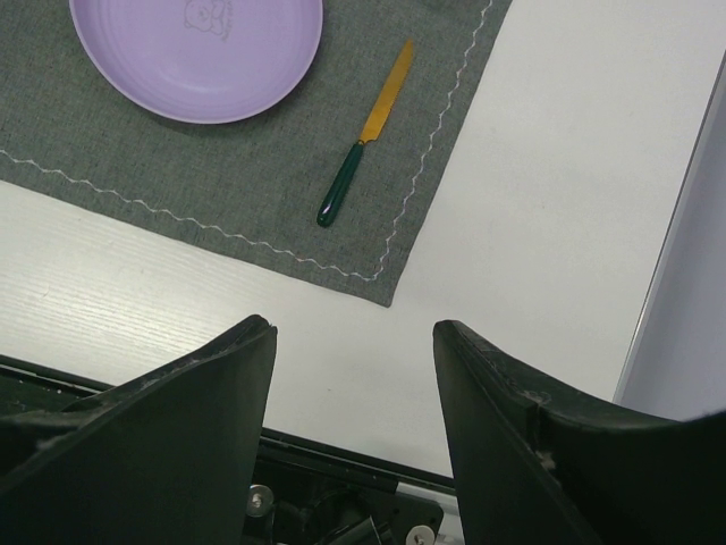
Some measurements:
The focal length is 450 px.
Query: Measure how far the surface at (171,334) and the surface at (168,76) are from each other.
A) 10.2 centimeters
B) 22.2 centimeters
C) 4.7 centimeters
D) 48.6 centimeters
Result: B
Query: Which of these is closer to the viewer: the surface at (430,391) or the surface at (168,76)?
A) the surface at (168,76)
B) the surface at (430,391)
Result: A
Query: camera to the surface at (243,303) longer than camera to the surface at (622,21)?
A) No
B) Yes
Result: A
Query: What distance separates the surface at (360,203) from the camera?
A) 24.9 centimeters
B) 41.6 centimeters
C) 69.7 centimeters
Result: B
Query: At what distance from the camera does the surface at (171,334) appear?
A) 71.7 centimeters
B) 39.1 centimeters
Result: B
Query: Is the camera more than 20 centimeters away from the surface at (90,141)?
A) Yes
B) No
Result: A
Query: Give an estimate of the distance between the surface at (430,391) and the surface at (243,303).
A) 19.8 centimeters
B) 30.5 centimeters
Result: A
